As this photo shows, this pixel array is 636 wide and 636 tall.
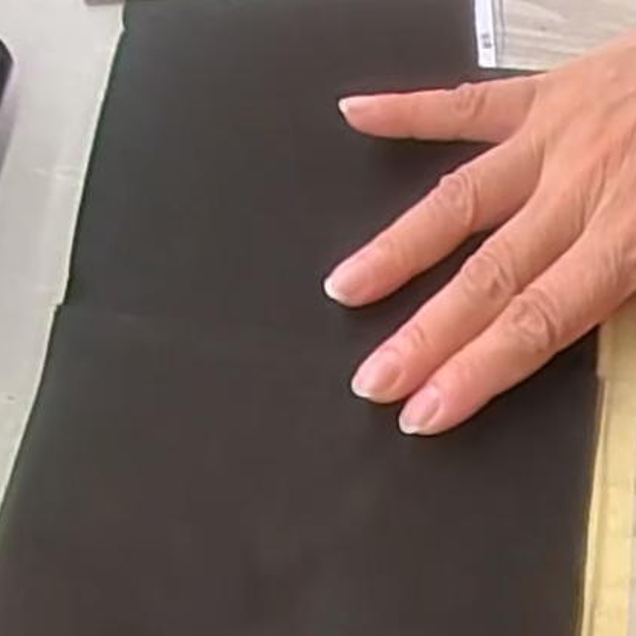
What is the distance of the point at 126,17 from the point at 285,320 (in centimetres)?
13.4

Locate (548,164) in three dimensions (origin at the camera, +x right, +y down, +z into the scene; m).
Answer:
(0.070, -0.045, 0.302)

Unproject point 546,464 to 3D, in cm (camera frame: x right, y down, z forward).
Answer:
(6.9, 4.4, 28.9)

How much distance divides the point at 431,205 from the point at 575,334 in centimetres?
6.0

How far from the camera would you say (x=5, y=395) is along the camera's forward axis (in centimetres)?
32.1

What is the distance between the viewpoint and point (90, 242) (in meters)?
0.34

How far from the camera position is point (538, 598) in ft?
0.89

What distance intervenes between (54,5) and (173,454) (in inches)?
7.13

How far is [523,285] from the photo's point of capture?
29.5 centimetres

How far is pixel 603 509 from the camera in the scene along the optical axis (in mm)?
283

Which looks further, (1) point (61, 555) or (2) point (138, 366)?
(2) point (138, 366)

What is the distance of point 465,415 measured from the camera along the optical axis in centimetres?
29.1

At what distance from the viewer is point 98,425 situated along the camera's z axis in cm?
30.9

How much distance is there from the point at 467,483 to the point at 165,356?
10.4cm

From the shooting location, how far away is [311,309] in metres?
0.32

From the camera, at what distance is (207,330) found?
321 millimetres

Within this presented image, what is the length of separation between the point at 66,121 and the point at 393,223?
0.12 m

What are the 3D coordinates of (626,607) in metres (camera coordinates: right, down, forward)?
(0.089, 0.083, 0.270)

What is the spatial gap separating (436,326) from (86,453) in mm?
114
